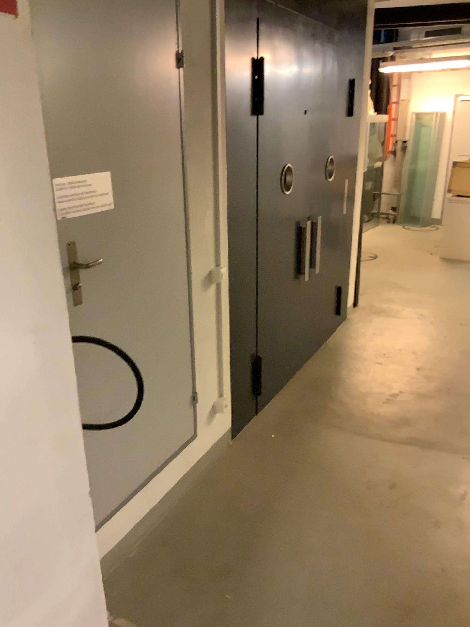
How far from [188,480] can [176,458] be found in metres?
0.23

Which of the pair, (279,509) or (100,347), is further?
(279,509)

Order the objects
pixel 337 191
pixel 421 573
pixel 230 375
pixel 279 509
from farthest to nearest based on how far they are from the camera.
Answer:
pixel 337 191
pixel 230 375
pixel 279 509
pixel 421 573

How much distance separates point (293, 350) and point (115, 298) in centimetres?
223

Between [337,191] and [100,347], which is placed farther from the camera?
[337,191]

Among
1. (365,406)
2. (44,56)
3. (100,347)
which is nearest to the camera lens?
(44,56)

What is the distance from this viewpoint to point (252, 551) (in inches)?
95.7

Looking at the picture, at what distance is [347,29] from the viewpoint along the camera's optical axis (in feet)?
13.6

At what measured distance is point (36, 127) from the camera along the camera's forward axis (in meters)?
1.02

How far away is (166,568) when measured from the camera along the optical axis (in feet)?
7.68

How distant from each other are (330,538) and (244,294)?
4.71 ft

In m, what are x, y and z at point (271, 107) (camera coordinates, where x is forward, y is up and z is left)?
(3.11, 1.18, -0.22)

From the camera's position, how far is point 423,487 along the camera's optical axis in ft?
9.36

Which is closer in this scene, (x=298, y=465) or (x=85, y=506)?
(x=85, y=506)

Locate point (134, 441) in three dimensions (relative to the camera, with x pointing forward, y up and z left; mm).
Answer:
(2350, -602, 445)

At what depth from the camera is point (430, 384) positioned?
3.99m

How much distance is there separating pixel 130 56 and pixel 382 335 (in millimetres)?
3670

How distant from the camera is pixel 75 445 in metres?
1.26

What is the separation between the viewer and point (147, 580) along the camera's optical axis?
89.6 inches

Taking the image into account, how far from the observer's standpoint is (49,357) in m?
1.13

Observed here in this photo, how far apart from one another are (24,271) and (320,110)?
11.0 feet

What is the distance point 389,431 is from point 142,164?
233 centimetres

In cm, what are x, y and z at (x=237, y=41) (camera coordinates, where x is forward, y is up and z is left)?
(266, 134, -2)
